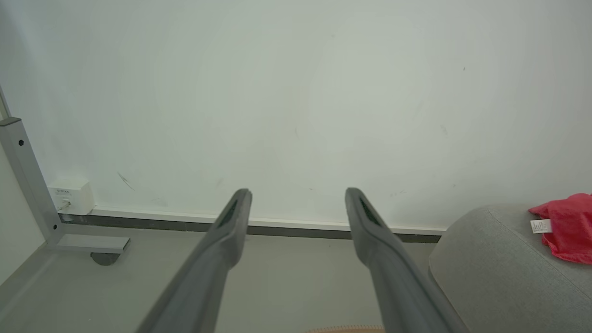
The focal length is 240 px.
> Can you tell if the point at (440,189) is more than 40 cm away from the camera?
Yes
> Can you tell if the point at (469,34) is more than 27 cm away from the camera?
Yes
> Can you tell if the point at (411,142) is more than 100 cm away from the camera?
No
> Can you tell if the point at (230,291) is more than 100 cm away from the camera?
No
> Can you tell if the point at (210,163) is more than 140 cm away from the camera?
No
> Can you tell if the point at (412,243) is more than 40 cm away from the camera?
Yes
